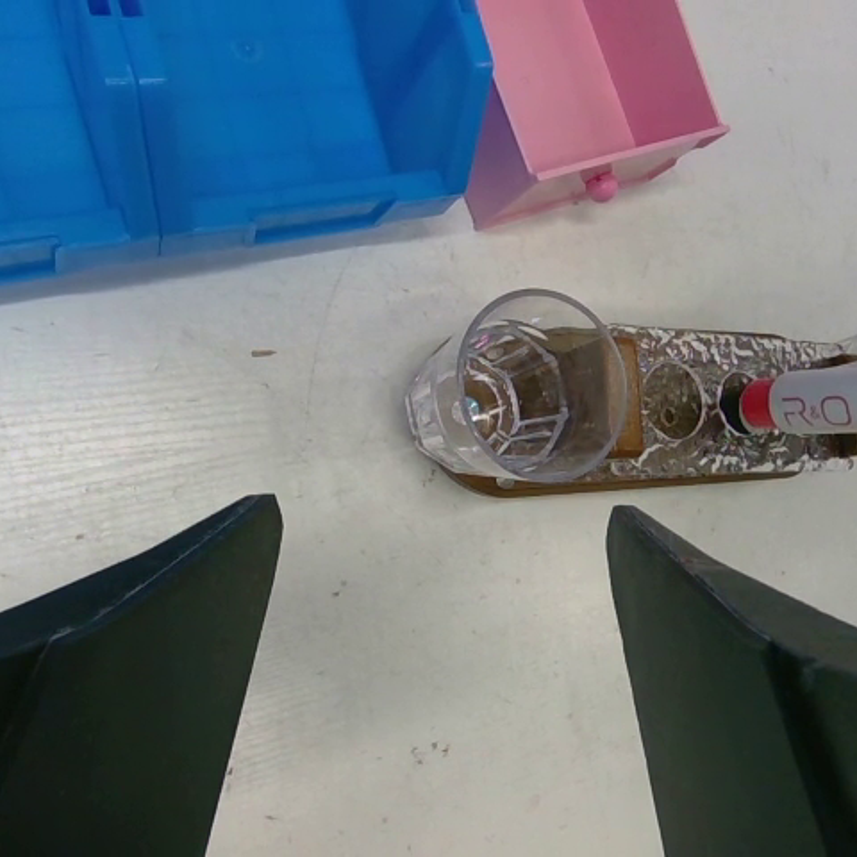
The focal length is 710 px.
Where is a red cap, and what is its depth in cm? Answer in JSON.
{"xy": [756, 397], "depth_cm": 35.2}
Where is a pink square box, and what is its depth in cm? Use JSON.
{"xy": [600, 99], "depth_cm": 47.2}
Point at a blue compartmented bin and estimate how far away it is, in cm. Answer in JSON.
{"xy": [77, 134], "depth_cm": 33.6}
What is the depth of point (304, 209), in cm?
32.8
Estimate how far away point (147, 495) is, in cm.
33.6
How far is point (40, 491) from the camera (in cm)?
31.8
